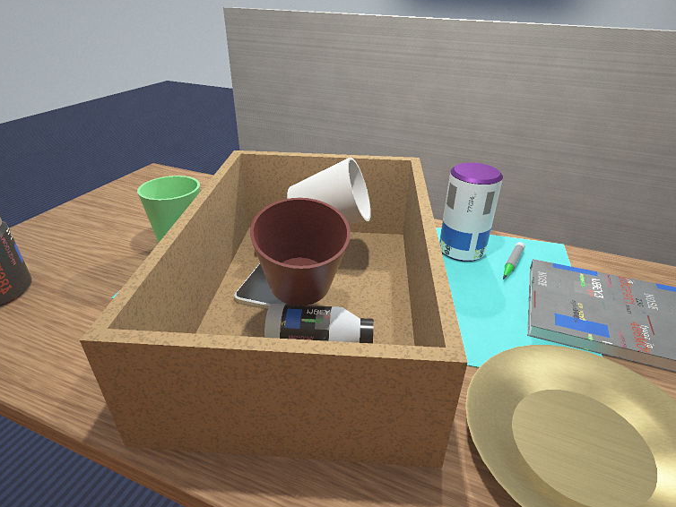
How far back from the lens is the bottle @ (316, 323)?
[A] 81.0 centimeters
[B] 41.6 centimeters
[B]

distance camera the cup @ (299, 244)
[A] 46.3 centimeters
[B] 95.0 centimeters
[A]

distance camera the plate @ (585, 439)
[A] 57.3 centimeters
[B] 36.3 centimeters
[B]

